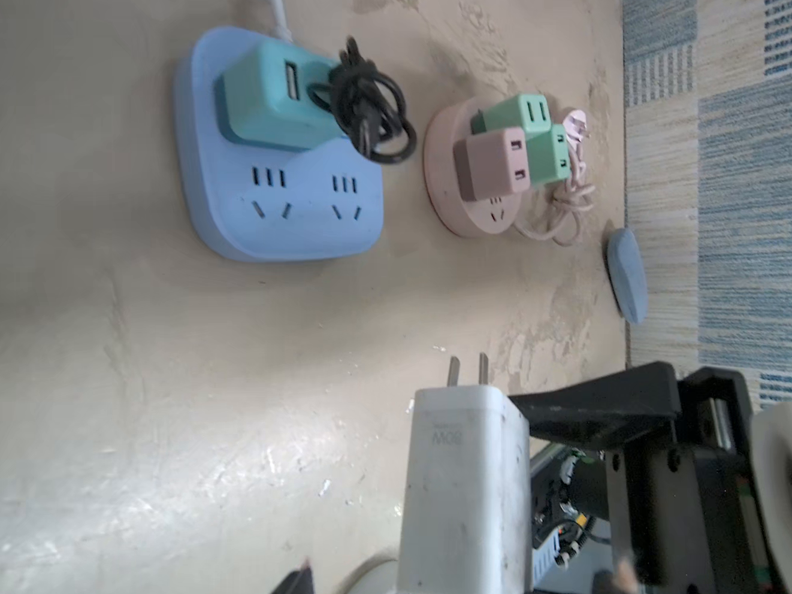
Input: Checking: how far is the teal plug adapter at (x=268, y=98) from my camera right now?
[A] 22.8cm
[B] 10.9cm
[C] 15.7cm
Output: [C] 15.7cm
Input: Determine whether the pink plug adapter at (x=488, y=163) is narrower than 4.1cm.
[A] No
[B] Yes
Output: [A] No
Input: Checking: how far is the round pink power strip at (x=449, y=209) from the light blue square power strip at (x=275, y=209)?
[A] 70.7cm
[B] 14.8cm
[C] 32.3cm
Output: [B] 14.8cm
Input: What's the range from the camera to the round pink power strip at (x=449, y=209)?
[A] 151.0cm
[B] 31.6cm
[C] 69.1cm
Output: [B] 31.6cm
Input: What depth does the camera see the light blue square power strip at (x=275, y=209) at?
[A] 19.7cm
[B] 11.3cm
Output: [A] 19.7cm
